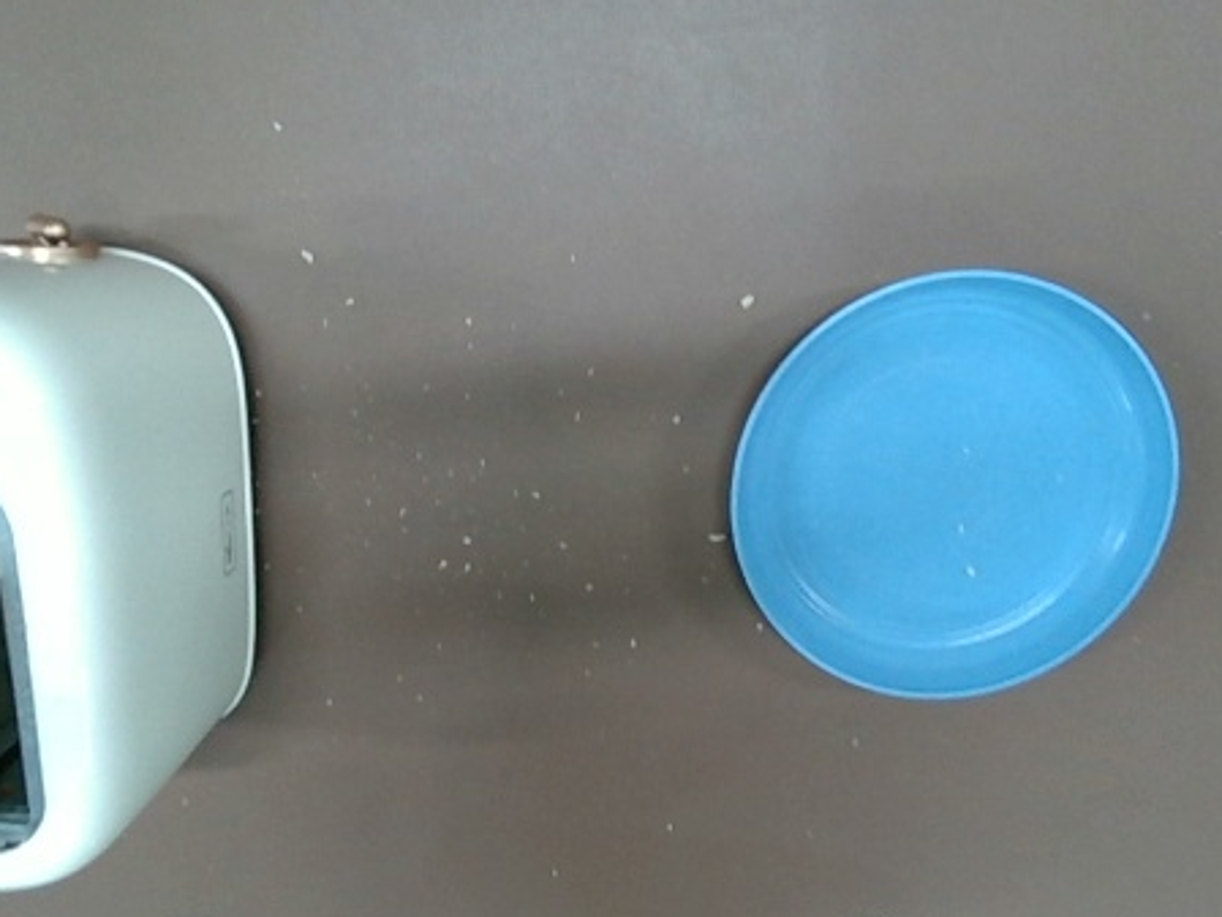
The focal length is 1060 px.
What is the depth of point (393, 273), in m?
0.47
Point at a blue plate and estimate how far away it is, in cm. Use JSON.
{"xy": [959, 466], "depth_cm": 48.6}
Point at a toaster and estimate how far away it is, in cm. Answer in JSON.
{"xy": [28, 412], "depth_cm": 33.0}
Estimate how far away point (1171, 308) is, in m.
0.47
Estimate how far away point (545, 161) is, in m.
0.45
